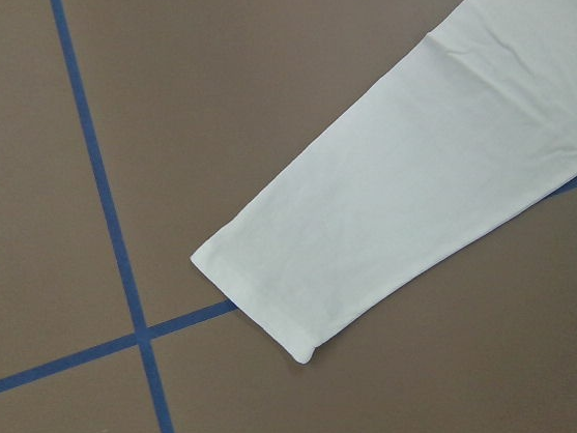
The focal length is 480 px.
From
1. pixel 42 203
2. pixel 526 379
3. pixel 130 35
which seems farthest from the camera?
pixel 130 35

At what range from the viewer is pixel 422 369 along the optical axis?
0.390 meters

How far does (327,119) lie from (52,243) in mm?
261

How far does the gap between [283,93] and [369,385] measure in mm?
263

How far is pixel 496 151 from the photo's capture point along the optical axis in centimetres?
42.4

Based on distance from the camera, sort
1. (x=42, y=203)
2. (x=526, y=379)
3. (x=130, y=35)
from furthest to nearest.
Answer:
(x=130, y=35), (x=42, y=203), (x=526, y=379)

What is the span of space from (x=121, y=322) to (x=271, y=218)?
0.492ft

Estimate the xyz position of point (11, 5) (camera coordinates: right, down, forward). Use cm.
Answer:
(-26.4, -20.1, 46.2)

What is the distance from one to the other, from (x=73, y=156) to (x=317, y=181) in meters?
0.217

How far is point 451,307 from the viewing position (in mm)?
399

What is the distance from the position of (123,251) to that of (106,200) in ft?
0.157

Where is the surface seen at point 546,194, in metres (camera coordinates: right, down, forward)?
(0.227, -0.020, 0.416)

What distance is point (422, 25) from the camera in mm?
452

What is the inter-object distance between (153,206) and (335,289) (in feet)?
0.561

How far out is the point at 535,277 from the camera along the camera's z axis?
0.402m

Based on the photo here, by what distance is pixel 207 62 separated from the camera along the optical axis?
44.7 centimetres

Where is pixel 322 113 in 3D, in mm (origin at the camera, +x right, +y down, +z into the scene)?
(31, -94, 435)

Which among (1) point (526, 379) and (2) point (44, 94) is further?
(2) point (44, 94)

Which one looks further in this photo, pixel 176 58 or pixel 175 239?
pixel 176 58

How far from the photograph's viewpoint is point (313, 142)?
0.429 metres

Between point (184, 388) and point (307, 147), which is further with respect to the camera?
point (307, 147)

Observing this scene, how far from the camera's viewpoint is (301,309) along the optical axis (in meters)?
0.399

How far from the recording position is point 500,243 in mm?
409
